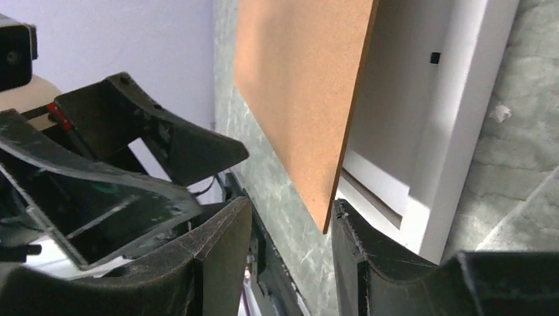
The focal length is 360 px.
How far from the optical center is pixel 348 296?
0.09m

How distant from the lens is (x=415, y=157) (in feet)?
0.56

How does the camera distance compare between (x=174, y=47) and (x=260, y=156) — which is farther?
(x=174, y=47)

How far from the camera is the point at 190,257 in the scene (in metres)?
0.09

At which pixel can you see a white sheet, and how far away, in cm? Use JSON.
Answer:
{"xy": [373, 185], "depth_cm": 20.7}

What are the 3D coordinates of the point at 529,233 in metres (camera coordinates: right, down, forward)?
(0.086, 0.026, 0.118)

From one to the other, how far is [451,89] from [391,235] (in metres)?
0.08

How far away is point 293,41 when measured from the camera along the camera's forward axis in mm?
189

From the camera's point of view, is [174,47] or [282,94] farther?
[174,47]

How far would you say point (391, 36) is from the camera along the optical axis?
0.18 meters

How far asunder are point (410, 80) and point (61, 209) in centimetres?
20.4

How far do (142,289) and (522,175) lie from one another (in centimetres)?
12.4

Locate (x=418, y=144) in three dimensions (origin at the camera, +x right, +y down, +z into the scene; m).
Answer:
(0.066, -0.006, 0.167)

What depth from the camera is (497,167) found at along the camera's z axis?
0.13m

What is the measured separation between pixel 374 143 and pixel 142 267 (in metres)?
0.15

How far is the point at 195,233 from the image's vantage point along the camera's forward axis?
106mm

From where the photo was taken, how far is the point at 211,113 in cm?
75.7

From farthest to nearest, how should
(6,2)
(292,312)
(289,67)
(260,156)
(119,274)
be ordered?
(6,2) → (260,156) → (292,312) → (289,67) → (119,274)
